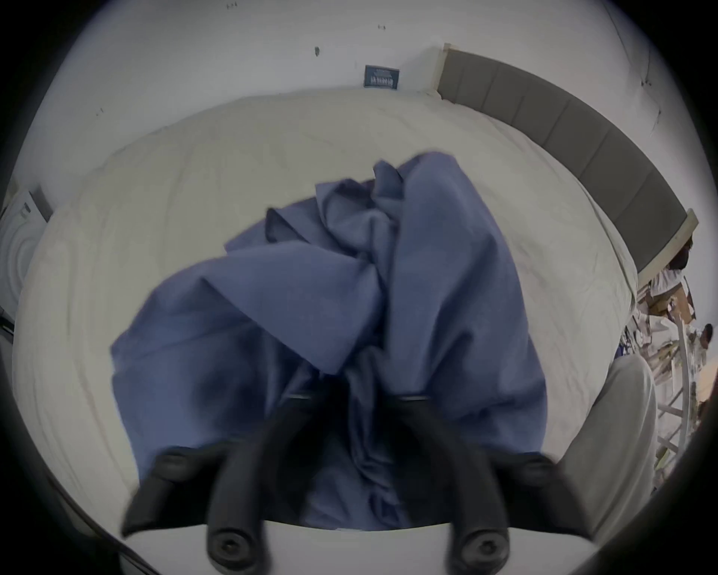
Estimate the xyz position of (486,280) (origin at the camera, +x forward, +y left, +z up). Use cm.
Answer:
(10.4, -7.0, 0.4)

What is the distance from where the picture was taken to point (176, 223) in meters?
0.167

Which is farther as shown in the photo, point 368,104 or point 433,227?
point 368,104

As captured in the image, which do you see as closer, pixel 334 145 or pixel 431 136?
pixel 334 145

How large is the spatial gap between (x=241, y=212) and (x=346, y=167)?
0.444 feet

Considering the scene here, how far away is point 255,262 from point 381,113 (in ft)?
1.575

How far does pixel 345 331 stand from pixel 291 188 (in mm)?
177

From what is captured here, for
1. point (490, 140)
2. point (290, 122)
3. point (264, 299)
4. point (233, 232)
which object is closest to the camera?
point (264, 299)

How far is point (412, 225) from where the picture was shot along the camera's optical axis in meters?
0.110

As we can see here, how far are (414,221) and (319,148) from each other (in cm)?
23.3

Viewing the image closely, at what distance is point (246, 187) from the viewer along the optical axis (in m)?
0.200

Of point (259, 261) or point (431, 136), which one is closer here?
point (259, 261)

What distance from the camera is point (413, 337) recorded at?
0.312 ft

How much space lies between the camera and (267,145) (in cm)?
25.4

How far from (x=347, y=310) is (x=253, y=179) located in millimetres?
210

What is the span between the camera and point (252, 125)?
302mm

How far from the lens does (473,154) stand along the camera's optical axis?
0.315 metres

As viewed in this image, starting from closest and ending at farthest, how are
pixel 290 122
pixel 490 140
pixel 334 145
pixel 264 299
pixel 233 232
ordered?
pixel 264 299 < pixel 233 232 < pixel 334 145 < pixel 290 122 < pixel 490 140

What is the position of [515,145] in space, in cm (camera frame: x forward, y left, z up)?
(41.6, -45.5, 41.9)

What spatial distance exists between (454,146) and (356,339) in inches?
16.04

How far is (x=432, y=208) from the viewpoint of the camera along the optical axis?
0.361 feet

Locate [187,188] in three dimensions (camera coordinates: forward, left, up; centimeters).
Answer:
(19.6, 22.3, 13.0)

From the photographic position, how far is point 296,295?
0.099 meters
